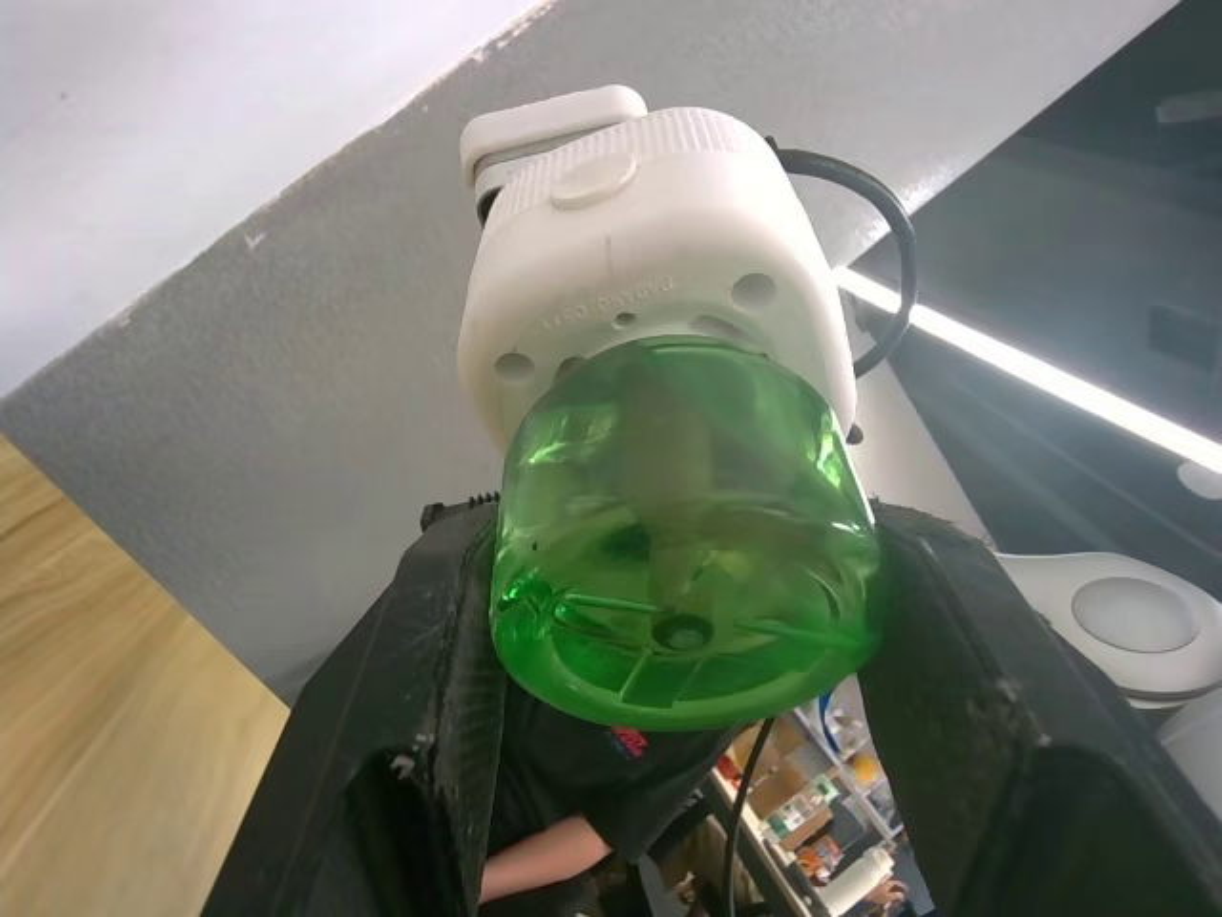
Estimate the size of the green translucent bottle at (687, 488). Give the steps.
Real size: about 4.4 cm
Edge pixels: (681, 727), (692, 336)
Apparent size = sqrt((692 - 681)^2 + (727 - 336)^2) = 391 px
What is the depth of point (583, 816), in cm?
109.2
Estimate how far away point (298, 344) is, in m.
0.675
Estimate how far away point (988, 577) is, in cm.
7.2
